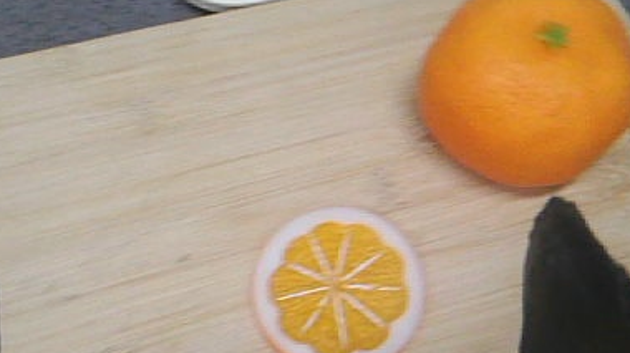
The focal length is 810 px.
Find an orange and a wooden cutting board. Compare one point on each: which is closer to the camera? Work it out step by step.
Orange: pixel (529, 91), depth ≈ 26.6 cm
Wooden cutting board: pixel (123, 171), depth ≈ 29.9 cm
Depths: 26.6 < 29.9
Answer: orange
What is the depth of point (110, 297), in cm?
27.1
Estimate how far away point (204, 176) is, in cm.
29.9
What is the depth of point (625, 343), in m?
0.085
